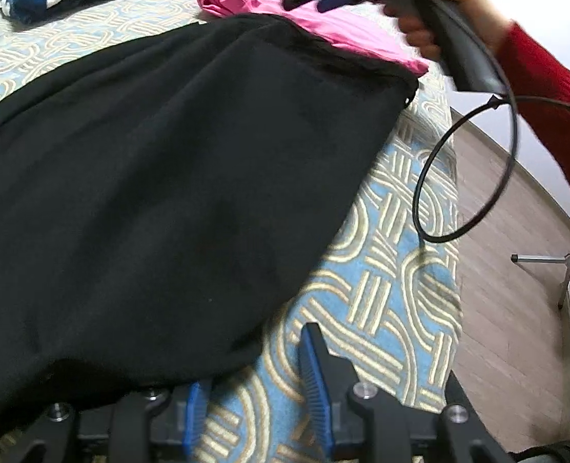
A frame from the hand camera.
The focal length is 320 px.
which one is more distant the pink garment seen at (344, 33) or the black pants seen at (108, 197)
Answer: The pink garment.
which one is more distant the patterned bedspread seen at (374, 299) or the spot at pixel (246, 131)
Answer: The spot at pixel (246, 131).
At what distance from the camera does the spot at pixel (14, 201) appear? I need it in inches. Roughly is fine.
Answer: About 5 in.
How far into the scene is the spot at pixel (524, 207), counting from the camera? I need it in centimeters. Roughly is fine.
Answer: About 180 cm.
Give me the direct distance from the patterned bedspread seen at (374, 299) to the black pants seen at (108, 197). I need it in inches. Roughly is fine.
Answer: About 5 in.
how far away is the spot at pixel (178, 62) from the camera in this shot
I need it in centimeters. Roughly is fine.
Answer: About 20 cm.
